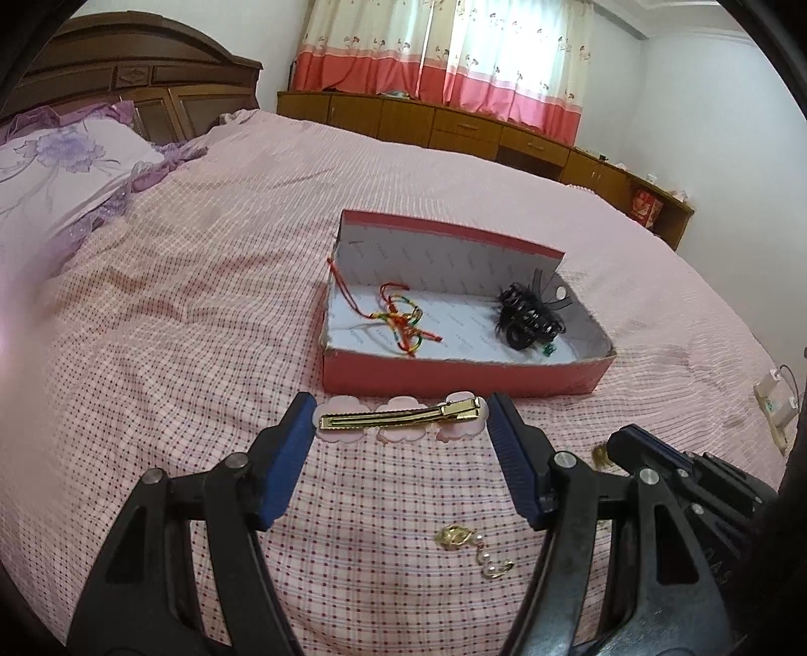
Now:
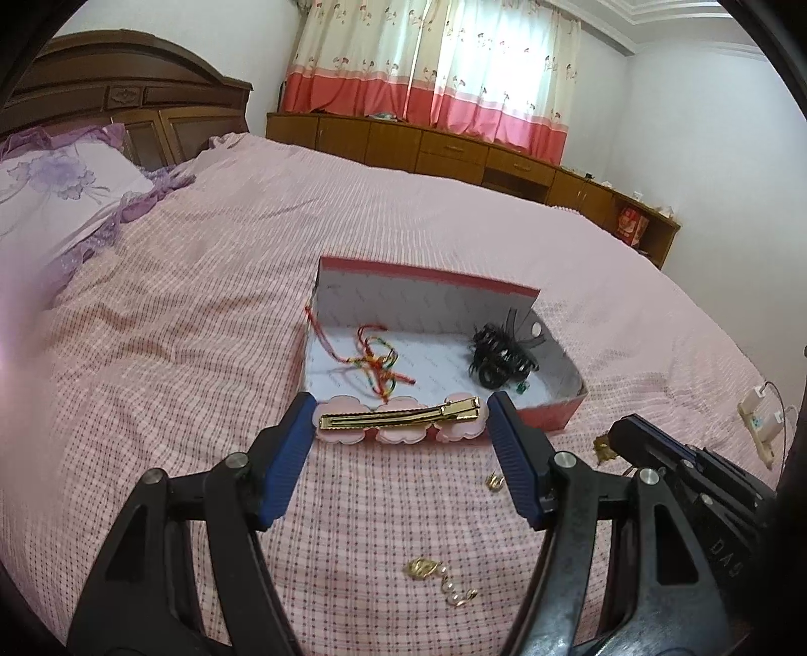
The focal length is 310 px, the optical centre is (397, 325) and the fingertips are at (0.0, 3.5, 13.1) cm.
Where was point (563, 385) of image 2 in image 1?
[590, 349]
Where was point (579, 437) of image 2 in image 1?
[607, 402]
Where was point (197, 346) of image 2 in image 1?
[210, 304]
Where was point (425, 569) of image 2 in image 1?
[458, 538]
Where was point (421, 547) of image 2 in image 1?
[453, 513]
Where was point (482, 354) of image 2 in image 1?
[509, 313]
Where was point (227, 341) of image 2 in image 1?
[242, 299]
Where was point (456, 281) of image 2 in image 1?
[481, 239]
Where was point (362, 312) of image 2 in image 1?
[384, 270]
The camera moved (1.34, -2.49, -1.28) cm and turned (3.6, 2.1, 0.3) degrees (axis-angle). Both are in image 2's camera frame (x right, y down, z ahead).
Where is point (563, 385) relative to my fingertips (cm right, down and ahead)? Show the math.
Same point in image 1: (590, 349)
Lens distortion: too large to triangulate
Estimated depth: about 30.7 cm
Right of the camera: about 18.7 cm
Down from the camera: about 6.8 cm
From the fingertips = (right, down, depth) - fingertips = (18.7, 6.8, 30.7) - (0.0, 3.5, 13.1) = (18.7, 3.3, 17.6) cm
Between the fingers? no
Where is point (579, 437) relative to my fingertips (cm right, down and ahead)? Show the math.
Same point in image 1: (607, 402)
Lens distortion: too large to triangulate
Estimated depth: about 27.0 cm
Right of the camera: about 19.2 cm
Down from the camera: about 11.8 cm
From the fingertips = (right, down, depth) - fingertips = (19.2, 11.8, 27.0) - (0.0, 3.5, 13.1) = (19.2, 8.3, 13.9) cm
Between the fingers? no
